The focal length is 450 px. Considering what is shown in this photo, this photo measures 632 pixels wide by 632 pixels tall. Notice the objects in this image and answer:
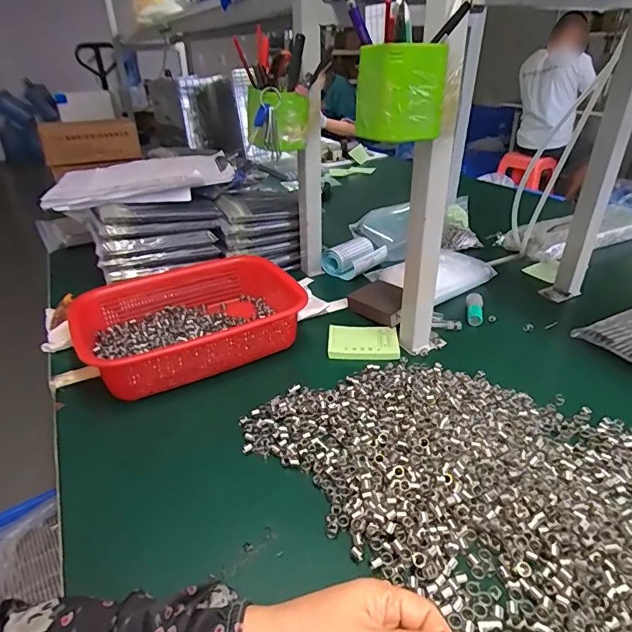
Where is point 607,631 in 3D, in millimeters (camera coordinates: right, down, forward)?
(199, 215, 307)

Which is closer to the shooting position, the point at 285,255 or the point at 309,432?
the point at 309,432

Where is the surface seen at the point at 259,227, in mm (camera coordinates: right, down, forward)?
(-101, -156, 799)

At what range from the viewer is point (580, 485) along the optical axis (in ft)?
1.35

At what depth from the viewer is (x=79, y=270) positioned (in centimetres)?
109.5

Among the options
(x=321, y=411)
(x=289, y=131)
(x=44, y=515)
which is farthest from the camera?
(x=44, y=515)

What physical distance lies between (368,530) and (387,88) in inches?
15.47

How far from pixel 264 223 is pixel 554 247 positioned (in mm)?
556

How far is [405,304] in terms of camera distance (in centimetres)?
62.3

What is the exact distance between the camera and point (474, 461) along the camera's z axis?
1.378 feet

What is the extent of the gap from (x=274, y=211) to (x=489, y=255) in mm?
468

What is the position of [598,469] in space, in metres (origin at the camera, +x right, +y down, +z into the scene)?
(0.274, 0.148, 0.437)

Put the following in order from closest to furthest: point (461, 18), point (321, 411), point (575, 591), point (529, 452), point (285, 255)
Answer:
point (575, 591) < point (461, 18) < point (529, 452) < point (321, 411) < point (285, 255)

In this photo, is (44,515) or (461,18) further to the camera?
(44,515)

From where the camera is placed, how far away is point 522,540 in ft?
1.20

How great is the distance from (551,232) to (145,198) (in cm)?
77.3

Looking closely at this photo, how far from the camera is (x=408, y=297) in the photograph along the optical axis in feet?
2.01

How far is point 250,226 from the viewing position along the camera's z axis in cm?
78.7

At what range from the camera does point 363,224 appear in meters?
1.03

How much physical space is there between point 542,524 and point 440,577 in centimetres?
9.9

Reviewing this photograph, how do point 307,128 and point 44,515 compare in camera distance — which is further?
point 44,515

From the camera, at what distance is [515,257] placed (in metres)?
0.91

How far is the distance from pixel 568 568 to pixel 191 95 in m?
2.10
